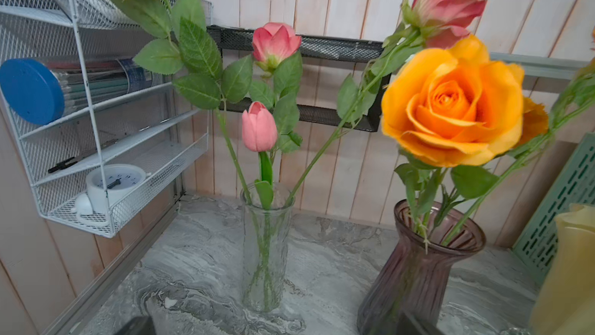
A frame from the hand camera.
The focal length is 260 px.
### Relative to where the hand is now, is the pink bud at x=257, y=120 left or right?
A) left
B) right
A

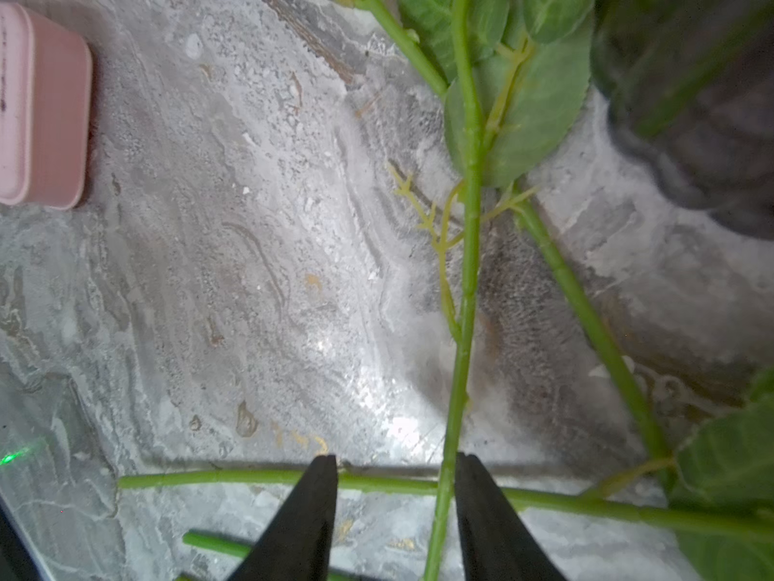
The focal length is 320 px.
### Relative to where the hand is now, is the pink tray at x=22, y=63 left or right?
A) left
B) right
A

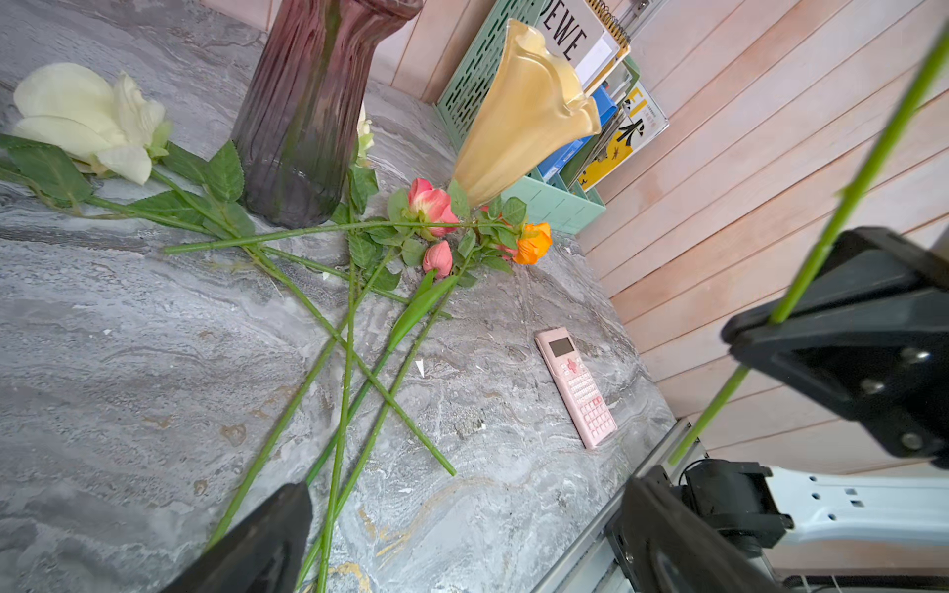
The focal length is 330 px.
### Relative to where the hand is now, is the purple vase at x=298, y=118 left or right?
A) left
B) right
A

